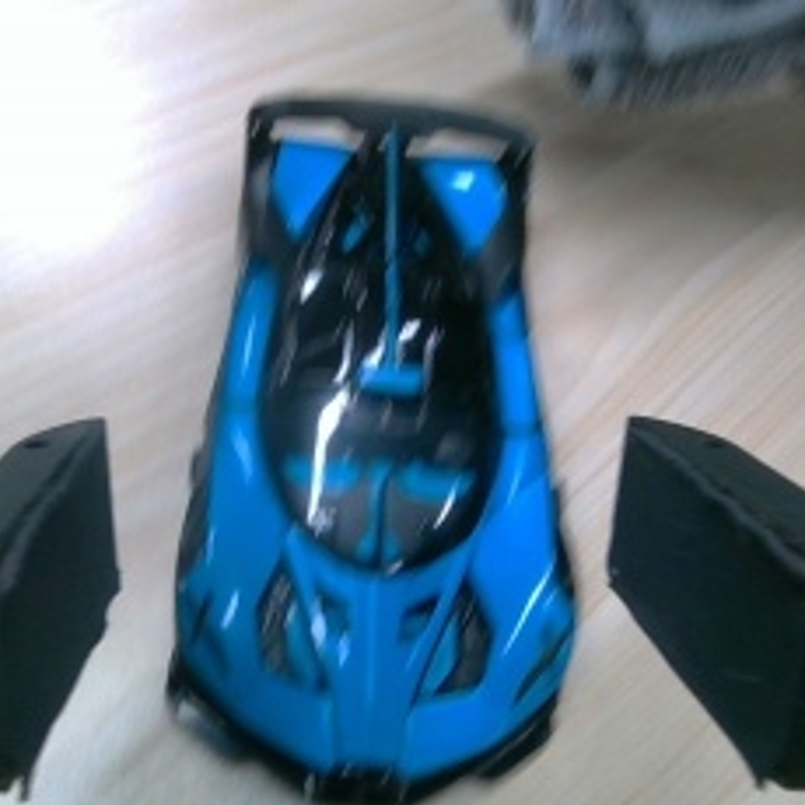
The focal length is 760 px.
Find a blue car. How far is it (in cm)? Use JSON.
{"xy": [376, 586], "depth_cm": 12.2}
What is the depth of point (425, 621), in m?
0.120
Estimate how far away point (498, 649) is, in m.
0.119
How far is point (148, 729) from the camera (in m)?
0.132
